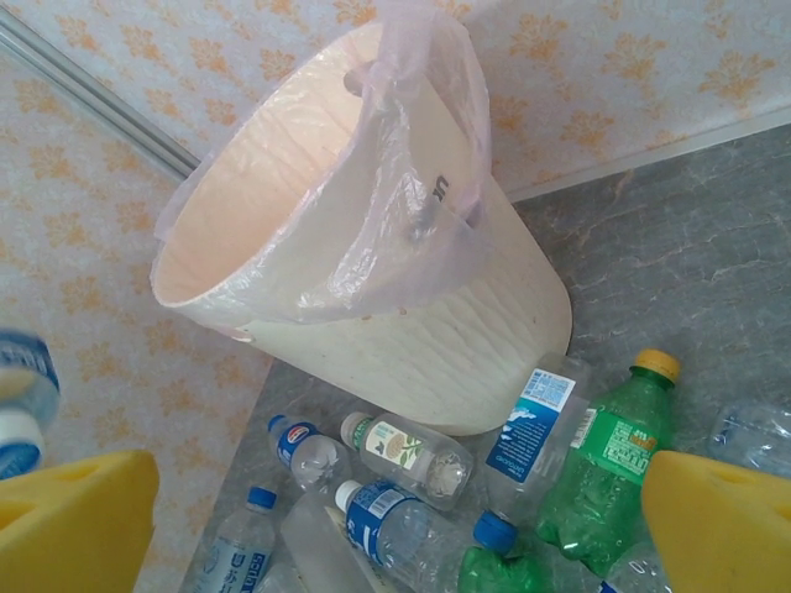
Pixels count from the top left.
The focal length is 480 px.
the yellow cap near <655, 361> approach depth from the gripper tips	22.7cm.
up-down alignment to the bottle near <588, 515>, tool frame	Down: 20.2cm.
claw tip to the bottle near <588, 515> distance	28.3cm.
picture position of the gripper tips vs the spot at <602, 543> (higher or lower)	Higher.
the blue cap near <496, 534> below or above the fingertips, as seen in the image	Below.
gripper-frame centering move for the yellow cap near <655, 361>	Right: 18.7cm and down: 12.7cm.
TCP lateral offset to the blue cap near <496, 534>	Right: 7.2cm.
